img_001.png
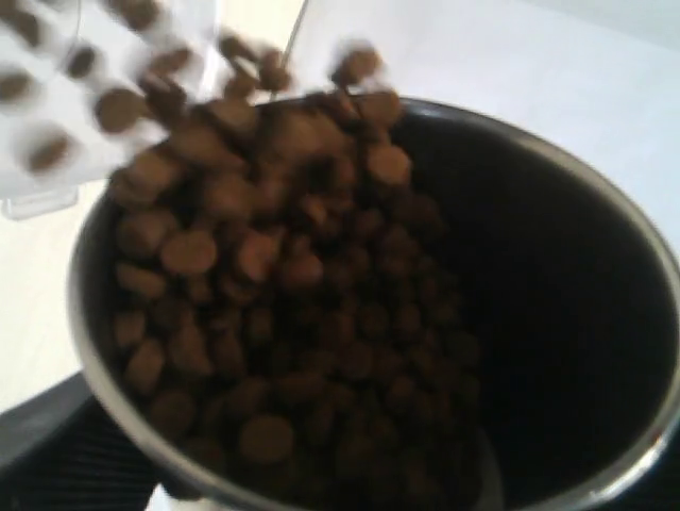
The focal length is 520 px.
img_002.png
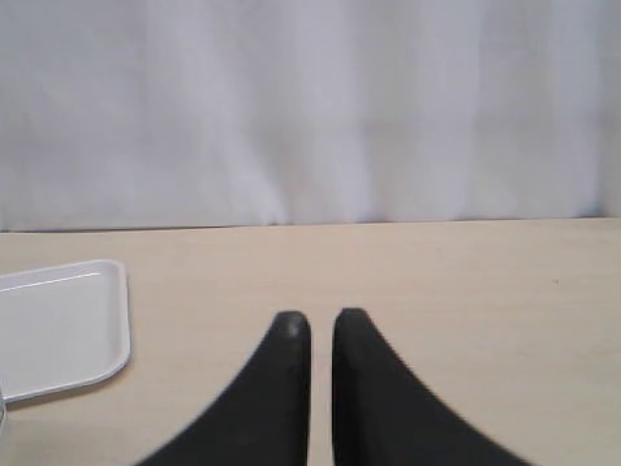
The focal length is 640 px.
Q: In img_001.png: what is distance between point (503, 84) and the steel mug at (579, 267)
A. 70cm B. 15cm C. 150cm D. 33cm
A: D
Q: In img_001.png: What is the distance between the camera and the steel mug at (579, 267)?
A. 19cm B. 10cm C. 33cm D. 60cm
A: B
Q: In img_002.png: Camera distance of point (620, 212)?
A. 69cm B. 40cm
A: A
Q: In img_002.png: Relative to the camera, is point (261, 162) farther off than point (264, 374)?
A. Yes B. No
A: A
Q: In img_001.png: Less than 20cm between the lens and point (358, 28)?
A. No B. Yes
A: A
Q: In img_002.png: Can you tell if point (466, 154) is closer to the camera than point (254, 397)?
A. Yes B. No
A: B
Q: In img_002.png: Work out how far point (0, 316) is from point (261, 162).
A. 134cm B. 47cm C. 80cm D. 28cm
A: D
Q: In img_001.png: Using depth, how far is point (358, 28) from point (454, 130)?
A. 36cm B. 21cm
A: A
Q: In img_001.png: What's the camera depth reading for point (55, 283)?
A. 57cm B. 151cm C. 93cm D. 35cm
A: D
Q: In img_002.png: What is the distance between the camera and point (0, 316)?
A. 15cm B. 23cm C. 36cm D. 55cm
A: D
